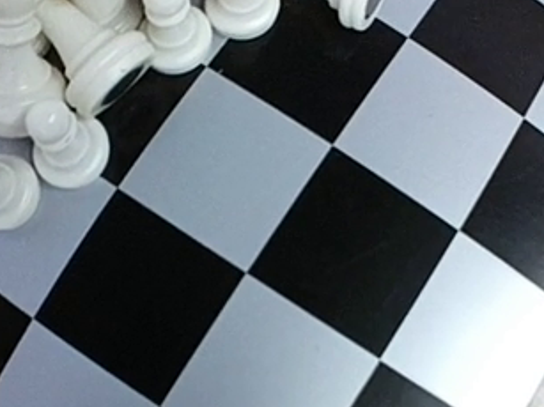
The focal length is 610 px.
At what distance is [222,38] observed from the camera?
0.129 meters

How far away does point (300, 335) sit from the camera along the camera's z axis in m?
0.117

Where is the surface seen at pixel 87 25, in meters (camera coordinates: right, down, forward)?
(-0.035, -0.034, 0.109)

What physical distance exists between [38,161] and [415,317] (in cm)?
8.2

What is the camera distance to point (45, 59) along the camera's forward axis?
0.393ft

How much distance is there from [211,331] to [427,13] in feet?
0.279

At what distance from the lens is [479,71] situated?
0.130m

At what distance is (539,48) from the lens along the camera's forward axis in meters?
0.132

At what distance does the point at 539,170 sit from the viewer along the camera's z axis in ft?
0.413

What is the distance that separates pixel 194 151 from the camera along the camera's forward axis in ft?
0.406

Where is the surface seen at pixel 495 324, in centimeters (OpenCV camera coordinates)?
(4.6, 2.5, 11.8)

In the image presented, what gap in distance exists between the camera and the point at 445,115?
127mm

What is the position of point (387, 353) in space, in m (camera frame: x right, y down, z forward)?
(0.023, 0.030, 0.117)

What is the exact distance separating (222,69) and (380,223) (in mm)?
46

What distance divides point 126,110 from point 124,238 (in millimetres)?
27

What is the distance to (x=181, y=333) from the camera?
116 millimetres

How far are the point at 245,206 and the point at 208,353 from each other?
30 mm

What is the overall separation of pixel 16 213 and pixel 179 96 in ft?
0.134
